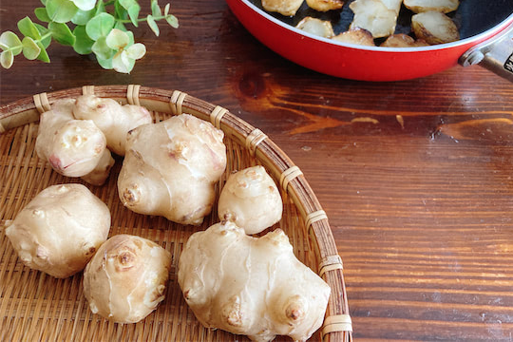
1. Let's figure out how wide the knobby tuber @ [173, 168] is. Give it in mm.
It measures about 55 mm.
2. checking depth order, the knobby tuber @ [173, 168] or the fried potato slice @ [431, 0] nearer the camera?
Should be the knobby tuber.
